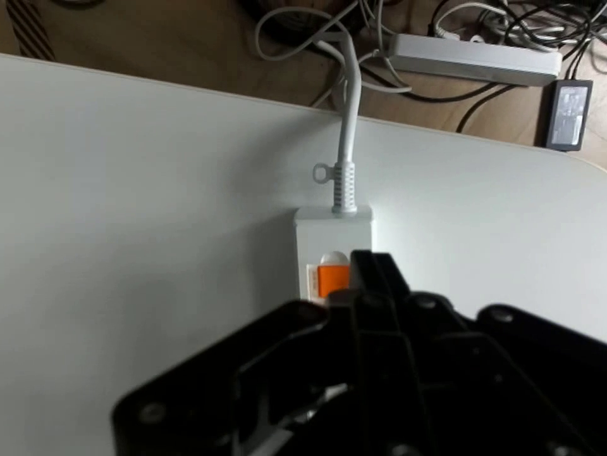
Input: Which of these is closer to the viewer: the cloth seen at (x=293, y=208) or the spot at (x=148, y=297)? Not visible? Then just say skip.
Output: skip
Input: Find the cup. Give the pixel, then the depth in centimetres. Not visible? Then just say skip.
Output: skip
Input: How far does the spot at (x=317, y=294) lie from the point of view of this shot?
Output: 28 cm
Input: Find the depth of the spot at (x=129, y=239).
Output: 32 cm
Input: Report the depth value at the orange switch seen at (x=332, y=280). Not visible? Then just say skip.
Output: 28 cm
